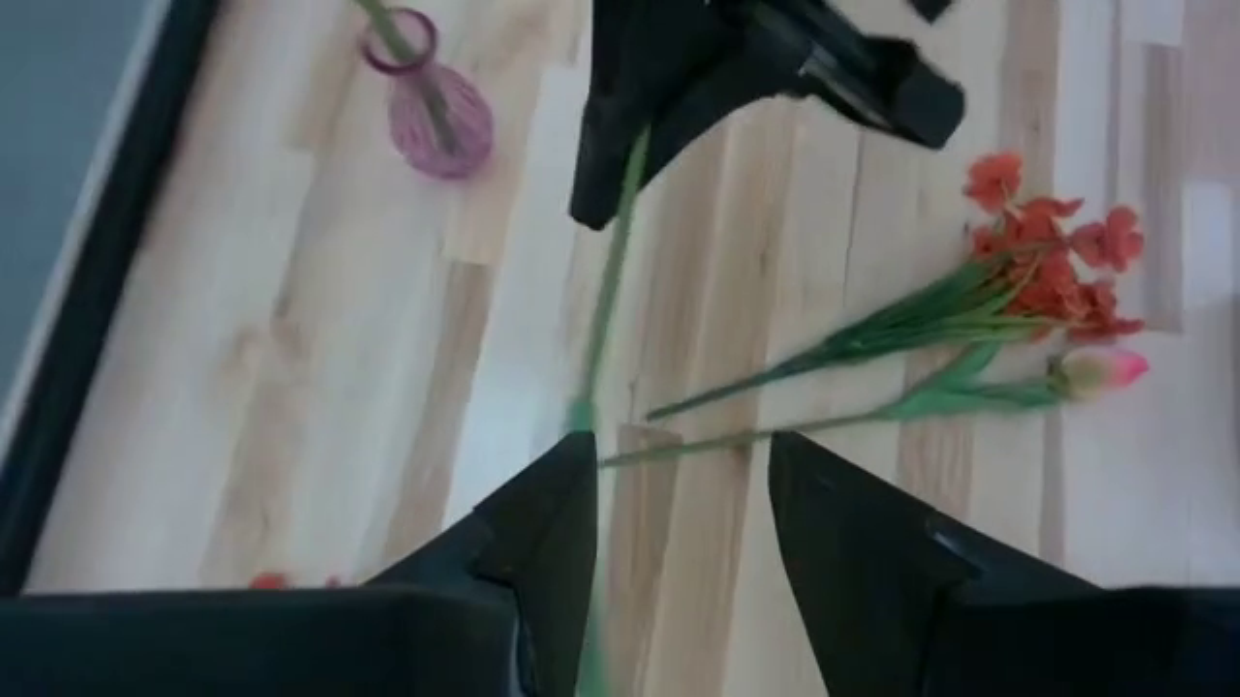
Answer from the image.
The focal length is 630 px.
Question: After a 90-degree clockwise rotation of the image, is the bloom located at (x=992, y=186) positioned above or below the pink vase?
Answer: Below.

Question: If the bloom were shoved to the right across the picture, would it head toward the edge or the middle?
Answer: The edge.

